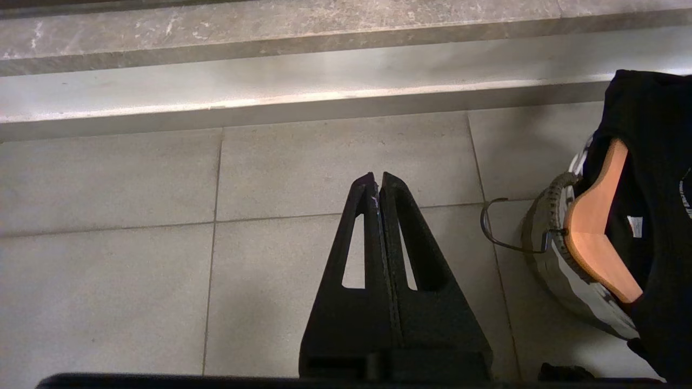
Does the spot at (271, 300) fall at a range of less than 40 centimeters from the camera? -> nope
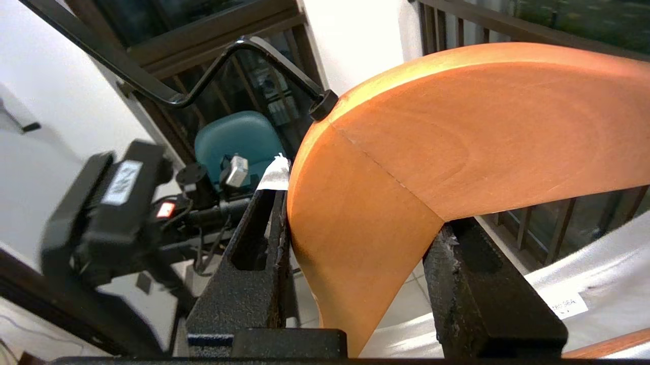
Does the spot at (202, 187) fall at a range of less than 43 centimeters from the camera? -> nope
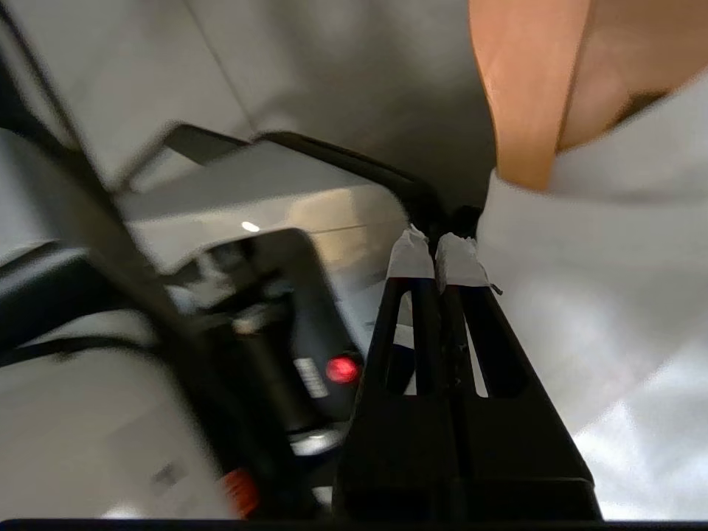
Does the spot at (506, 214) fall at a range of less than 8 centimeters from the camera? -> nope
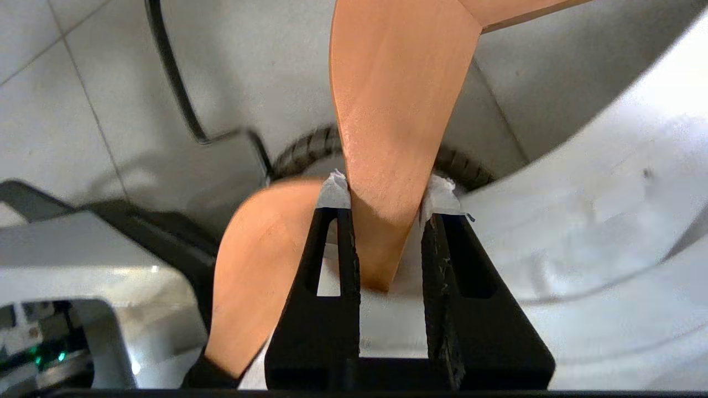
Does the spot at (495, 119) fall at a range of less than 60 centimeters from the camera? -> yep
